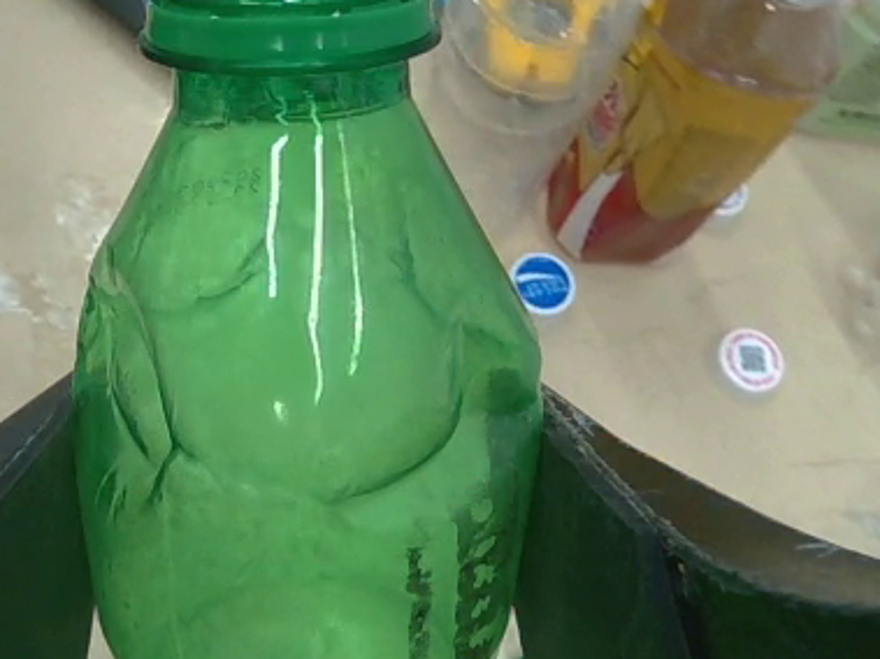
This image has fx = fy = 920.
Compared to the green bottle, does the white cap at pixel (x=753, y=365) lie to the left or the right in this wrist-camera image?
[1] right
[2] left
1

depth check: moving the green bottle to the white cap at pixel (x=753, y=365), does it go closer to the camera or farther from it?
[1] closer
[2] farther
2

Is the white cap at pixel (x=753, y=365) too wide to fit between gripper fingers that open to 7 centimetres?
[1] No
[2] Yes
1

